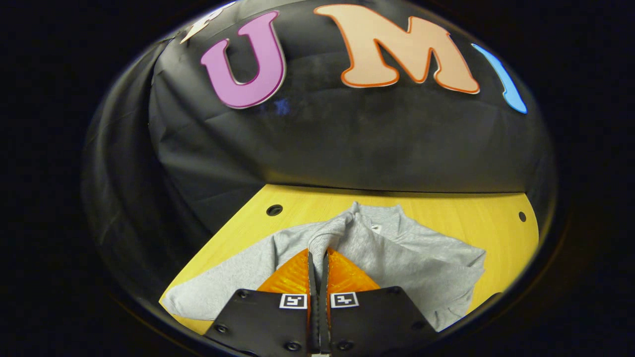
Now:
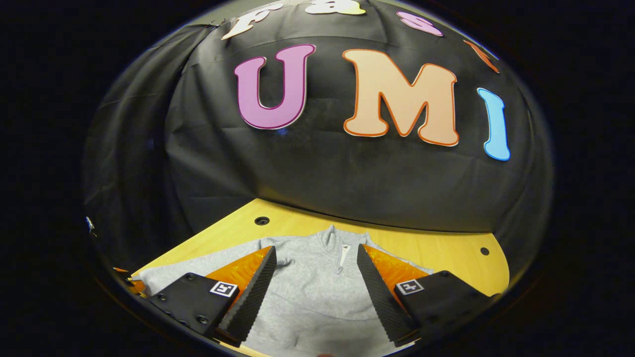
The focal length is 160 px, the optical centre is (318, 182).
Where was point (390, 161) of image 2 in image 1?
[409, 115]
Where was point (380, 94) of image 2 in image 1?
[375, 41]
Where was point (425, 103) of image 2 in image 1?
[431, 49]
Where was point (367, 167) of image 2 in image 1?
[383, 125]
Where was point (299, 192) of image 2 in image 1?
[310, 168]
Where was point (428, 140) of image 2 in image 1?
[449, 87]
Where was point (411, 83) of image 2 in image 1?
[406, 30]
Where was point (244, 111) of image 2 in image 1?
[222, 95]
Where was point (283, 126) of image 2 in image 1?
[269, 97]
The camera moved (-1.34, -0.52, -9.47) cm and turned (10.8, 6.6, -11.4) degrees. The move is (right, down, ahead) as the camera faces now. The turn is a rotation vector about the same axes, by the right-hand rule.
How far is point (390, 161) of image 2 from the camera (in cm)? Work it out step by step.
In image 1: (409, 115)
Lens distortion: too large to triangulate
Estimated depth ≈ 44.0 cm
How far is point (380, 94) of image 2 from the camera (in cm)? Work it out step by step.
In image 1: (375, 41)
Lens distortion: too large to triangulate
Estimated depth ≈ 36.0 cm
